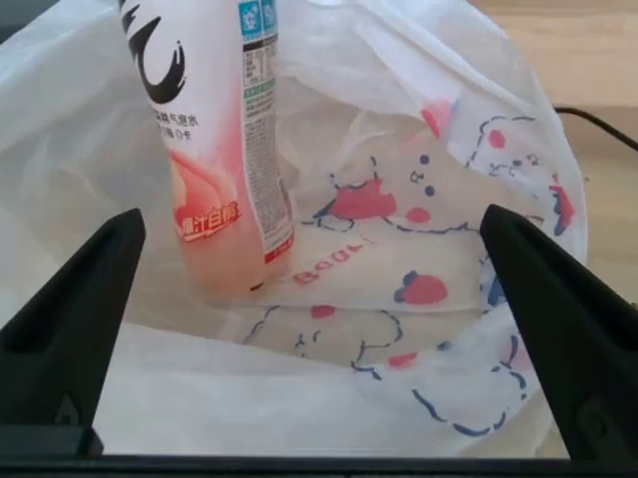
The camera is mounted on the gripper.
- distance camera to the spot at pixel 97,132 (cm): 23.0
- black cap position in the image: black cap not visible
